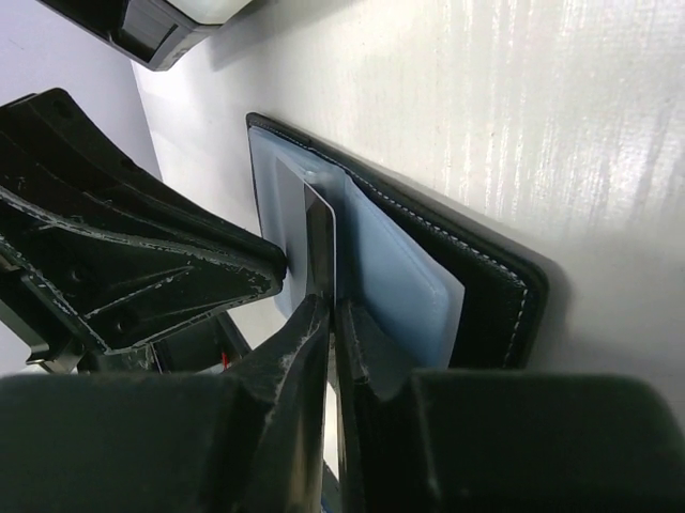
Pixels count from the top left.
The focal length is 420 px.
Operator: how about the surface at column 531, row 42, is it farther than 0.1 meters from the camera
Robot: Nope.
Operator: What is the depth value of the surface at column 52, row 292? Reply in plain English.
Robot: I'd say 0.162 meters.
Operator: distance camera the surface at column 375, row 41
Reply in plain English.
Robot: Estimated at 0.111 meters.
